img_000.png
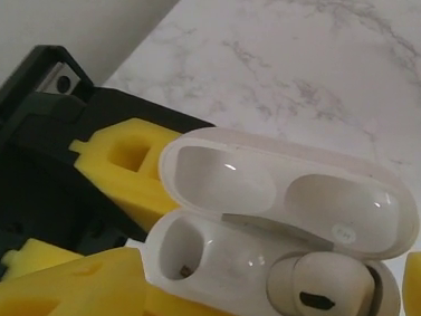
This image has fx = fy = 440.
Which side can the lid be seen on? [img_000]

right

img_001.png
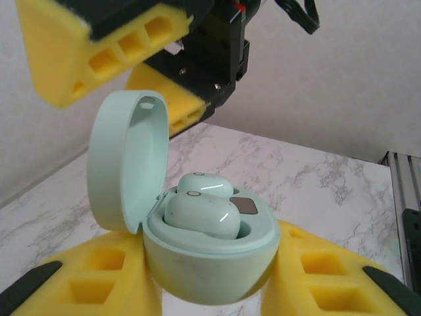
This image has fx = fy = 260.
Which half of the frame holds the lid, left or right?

left

